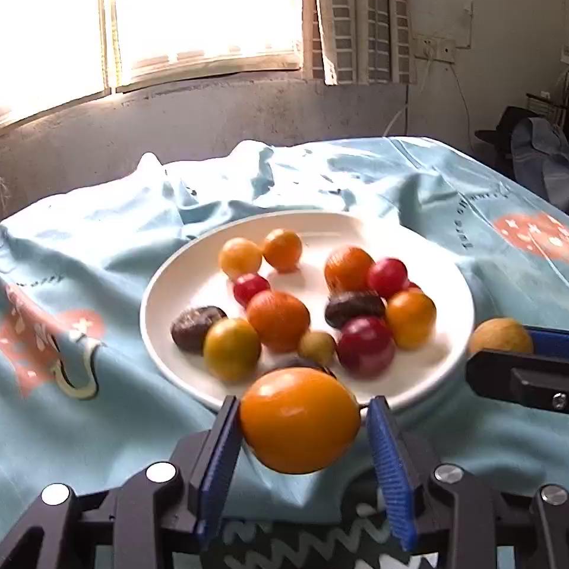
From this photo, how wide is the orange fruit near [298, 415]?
roughly 35mm
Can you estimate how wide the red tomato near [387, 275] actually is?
About 27mm.
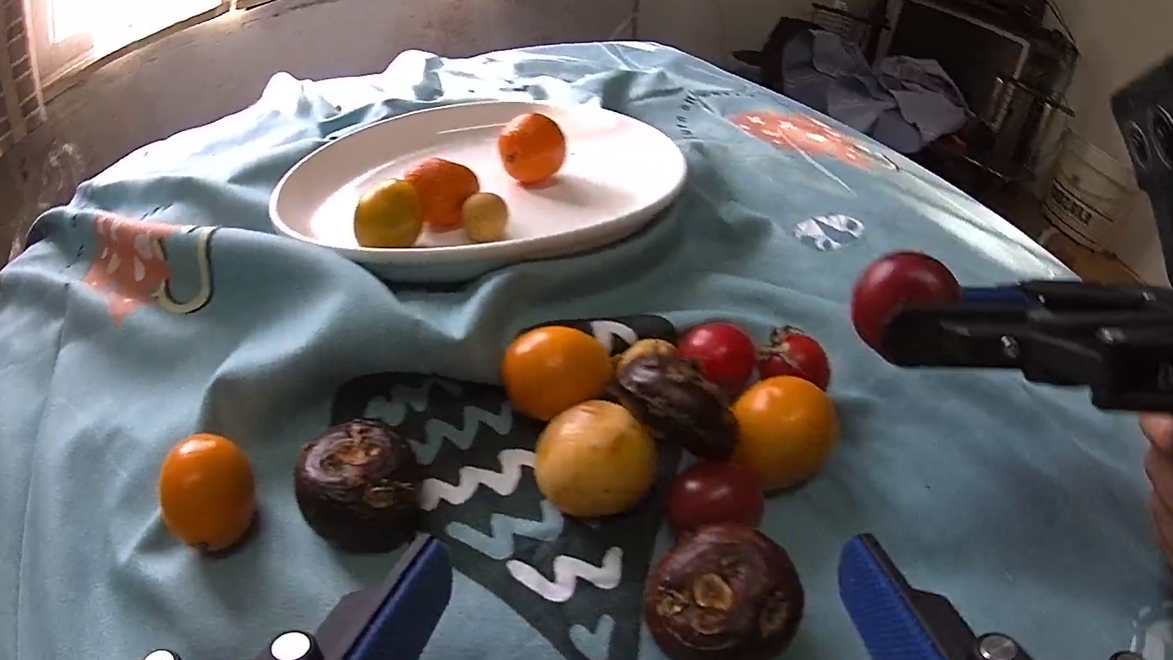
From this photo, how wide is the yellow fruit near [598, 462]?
roughly 36mm
